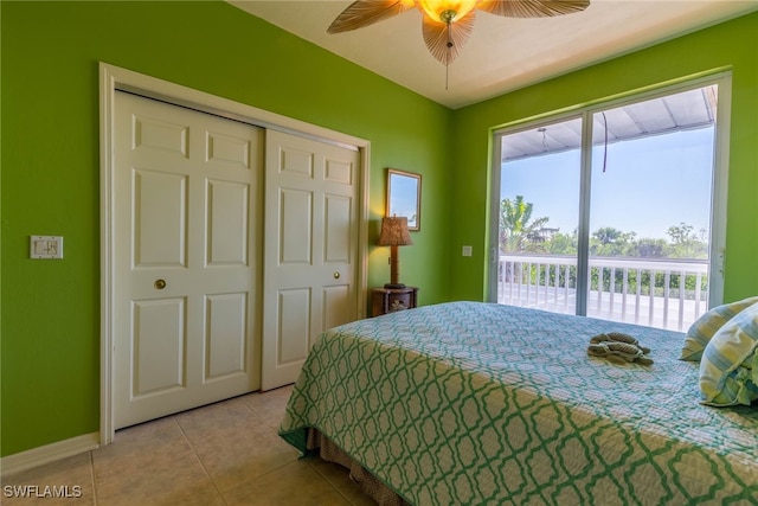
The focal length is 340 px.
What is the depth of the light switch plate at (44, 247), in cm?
163.6
